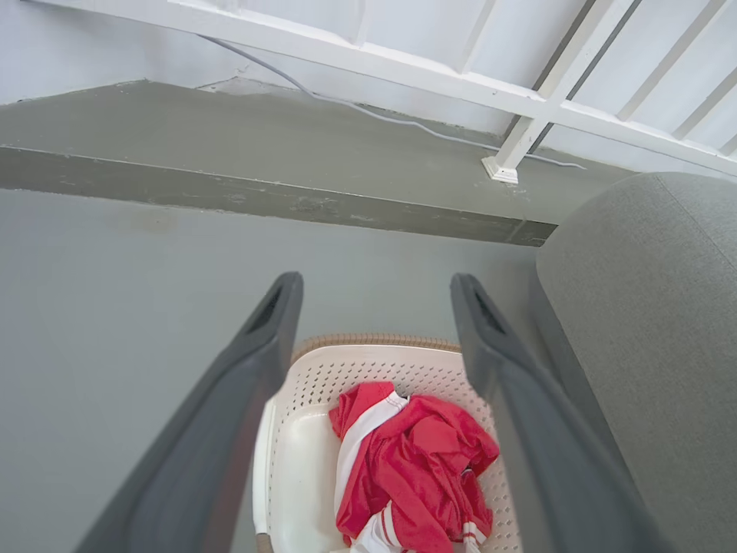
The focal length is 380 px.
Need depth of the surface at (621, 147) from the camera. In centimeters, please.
103.2cm.

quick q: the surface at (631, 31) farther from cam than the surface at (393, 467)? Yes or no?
Yes.

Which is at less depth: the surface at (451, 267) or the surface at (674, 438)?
The surface at (674, 438).

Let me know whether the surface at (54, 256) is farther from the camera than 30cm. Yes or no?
Yes.

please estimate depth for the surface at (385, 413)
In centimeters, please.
42.6cm.

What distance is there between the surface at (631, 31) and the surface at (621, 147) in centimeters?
33.6cm.

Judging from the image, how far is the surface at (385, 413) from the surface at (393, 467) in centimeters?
5.8cm.

